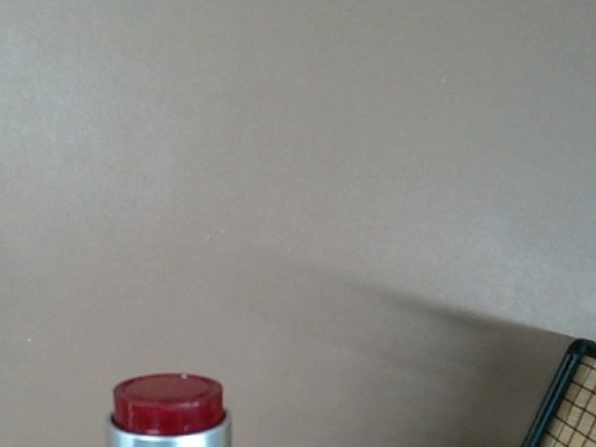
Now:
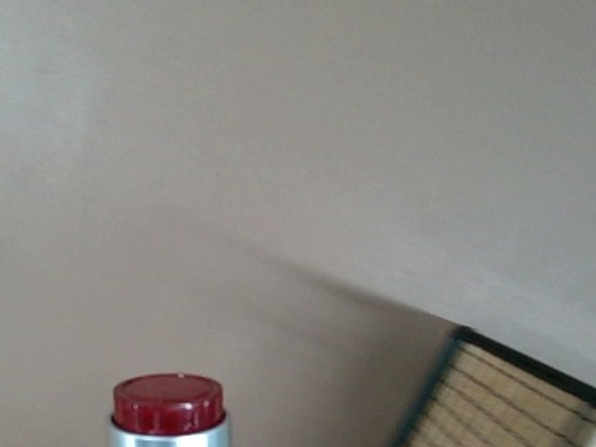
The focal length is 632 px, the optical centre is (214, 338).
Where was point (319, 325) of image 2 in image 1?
[427, 353]
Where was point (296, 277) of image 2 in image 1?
[399, 305]
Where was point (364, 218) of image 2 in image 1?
[466, 238]
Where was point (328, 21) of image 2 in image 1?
[412, 42]
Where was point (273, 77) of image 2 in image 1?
[359, 105]
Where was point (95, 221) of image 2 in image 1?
[190, 270]
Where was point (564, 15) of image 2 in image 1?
out of view
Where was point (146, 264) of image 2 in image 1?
[245, 307]
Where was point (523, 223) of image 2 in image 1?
out of view
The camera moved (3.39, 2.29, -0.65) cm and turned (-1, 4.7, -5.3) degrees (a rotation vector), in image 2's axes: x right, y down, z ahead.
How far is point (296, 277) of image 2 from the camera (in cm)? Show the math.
Same point in image 1: (399, 305)
Lens distortion: small
Without the rotation = (399, 305) rotated by (1, -4.7, 5.3) degrees = (347, 309)
Disparity in x = 347 - 296 = 51 px
Pixels from centre = 347 - 214 = 133 px
Depth = (focal length * move right - pixels from centre * move ahead) / disparity = (632 * 3.39 - 133 * (-0.65)) / 51 = (2142.48 - (-86.45)) / 51 = 2228.93 / 51 = 43.7 cm
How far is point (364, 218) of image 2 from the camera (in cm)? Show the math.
Same point in image 1: (466, 238)
Lens distortion: small
Without the rotation = (466, 238) rotated by (1, -4.7, 5.3) degrees = (417, 251)
Disparity in x = 417 - 364 = 53 px
Pixels from centre = 417 - 214 = 203 px
Depth = (focal length * move right - pixels from centre * move ahead) / disparity = (632 * 3.39 - 203 * (-0.65)) / 53 = (2142.48 - (-131.95)) / 53 = 2274.43 / 53 = 42.9 cm
